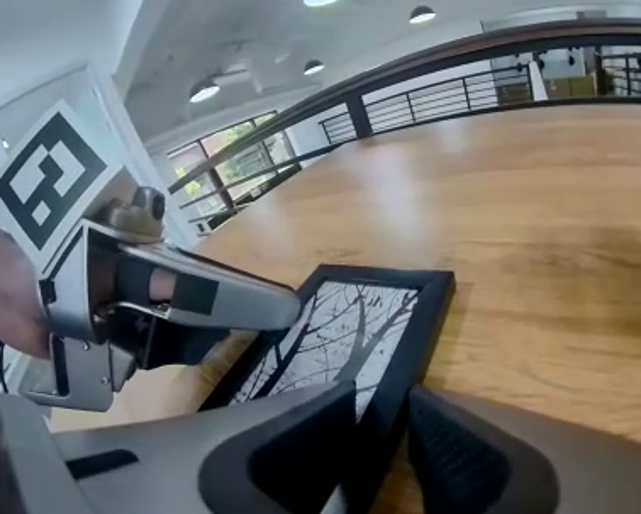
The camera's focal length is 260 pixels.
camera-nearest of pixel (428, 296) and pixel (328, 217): Pixel (428, 296)
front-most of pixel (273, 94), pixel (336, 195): Pixel (336, 195)
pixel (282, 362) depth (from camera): 6.0 inches
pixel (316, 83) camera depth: 219.2 inches
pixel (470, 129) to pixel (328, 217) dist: 15.6 inches
